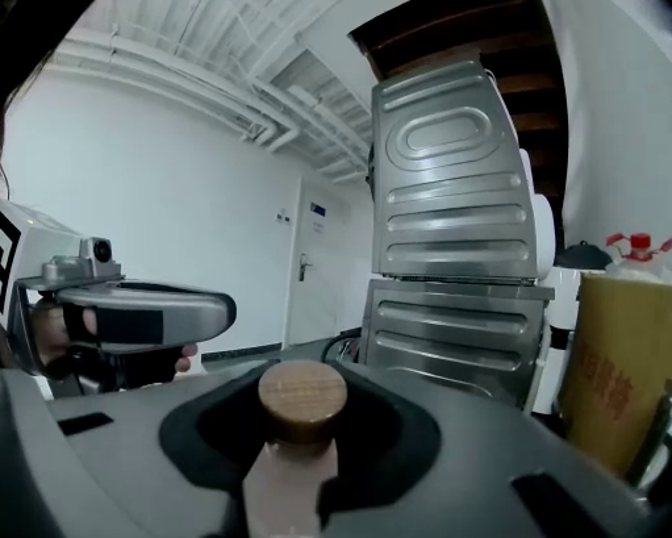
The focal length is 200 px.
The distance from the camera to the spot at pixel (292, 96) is 1.3 m.
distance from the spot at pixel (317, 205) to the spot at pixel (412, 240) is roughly 2.1 m
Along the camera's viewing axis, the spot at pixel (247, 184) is 1.7 m out.
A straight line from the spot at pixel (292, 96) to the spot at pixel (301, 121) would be 0.4 m long.
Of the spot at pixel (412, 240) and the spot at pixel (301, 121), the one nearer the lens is the spot at pixel (412, 240).
